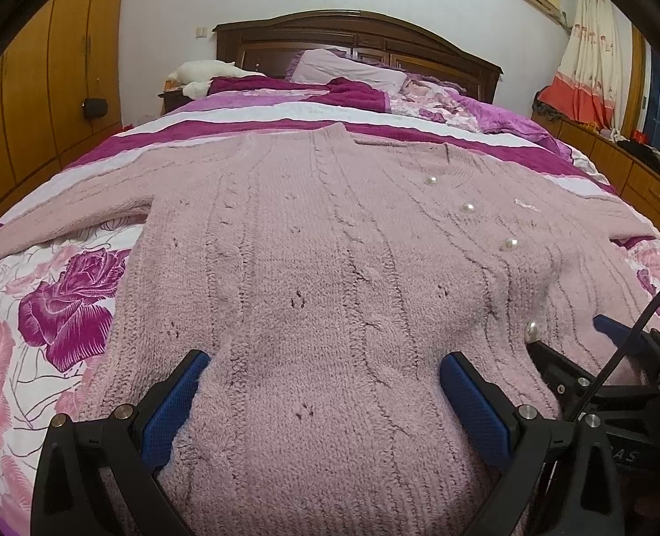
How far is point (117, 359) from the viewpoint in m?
0.081

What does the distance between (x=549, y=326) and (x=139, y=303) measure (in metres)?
0.220

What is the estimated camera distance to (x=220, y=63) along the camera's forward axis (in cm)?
130.2

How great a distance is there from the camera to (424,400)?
8.9 centimetres

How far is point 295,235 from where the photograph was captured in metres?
0.145

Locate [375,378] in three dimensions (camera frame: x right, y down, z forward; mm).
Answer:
(17, 41, 95)

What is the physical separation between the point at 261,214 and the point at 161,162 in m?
0.183

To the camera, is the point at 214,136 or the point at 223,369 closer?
the point at 223,369

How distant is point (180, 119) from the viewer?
0.575 m

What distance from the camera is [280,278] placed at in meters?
0.122

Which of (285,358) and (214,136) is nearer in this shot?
(285,358)

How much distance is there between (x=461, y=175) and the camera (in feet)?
0.941

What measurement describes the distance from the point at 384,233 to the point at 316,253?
4.5cm

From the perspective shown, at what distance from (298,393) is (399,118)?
676 mm

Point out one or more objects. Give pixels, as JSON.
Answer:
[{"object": "bed", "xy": [51, 333]}, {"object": "pink cable-knit cardigan", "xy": [327, 266]}]

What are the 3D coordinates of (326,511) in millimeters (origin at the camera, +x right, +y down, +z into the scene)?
(-1, 75, 60)

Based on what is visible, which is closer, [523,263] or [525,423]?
[525,423]

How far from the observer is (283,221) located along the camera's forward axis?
6.18 inches
